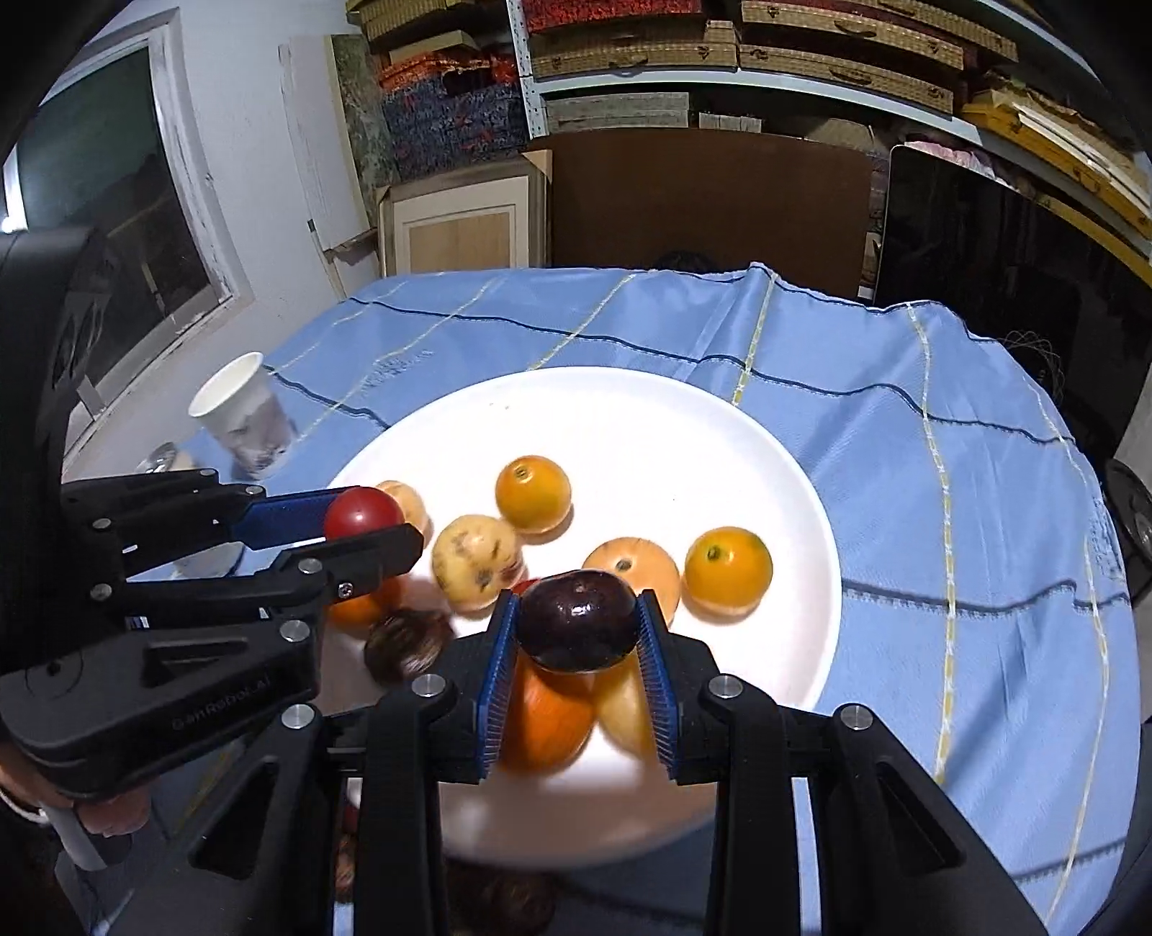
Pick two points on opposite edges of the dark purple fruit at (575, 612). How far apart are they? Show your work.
True size: about 2.6 cm
Opposite edges: (572, 571), (581, 673)
Apparent size = sqrt((581 - 572)^2 + (673 - 571)^2) = 102 px
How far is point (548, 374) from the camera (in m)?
0.268
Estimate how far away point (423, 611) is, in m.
0.174
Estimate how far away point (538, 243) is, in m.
1.072
